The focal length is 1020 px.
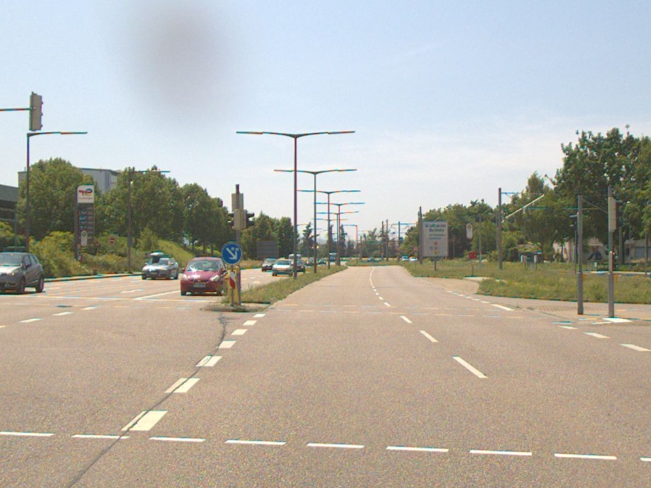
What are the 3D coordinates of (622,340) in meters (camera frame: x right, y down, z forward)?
(5.88, 1.83, 19.95)

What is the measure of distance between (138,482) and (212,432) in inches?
83.0

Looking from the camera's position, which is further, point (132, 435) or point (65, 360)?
point (65, 360)

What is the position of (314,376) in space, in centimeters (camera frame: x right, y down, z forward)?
(-15, 167, 1353)

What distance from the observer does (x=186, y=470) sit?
747cm

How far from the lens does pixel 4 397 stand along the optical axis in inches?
447

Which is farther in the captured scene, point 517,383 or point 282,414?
point 517,383

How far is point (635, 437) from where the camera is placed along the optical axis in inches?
351

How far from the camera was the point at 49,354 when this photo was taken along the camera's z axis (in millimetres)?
16303

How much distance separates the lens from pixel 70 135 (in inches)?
2521

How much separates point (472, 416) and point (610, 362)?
249 inches

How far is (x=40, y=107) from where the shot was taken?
1351 inches

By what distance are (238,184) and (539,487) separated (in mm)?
26800

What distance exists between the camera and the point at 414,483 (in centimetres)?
691

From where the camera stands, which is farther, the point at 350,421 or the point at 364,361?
the point at 364,361

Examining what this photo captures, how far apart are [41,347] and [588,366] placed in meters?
9.09

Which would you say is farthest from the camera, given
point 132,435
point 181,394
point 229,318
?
point 229,318

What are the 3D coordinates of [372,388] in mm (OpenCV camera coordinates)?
(566, 1647, 12104)

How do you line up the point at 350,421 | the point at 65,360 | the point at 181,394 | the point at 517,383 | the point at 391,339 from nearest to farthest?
the point at 350,421, the point at 181,394, the point at 517,383, the point at 65,360, the point at 391,339

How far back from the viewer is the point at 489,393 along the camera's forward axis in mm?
11864

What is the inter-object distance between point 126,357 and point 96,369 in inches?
73.3

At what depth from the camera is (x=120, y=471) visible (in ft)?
24.3

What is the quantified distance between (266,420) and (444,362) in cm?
612
